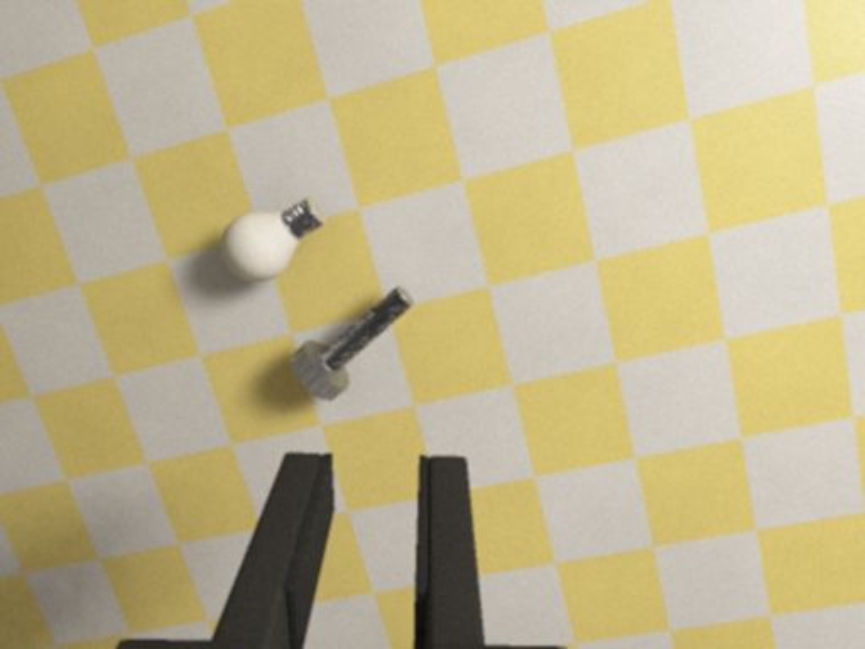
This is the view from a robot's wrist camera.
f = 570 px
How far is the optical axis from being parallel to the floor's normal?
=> Roughly 14 degrees.
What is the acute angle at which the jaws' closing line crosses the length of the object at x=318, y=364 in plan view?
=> Roughly 43 degrees.
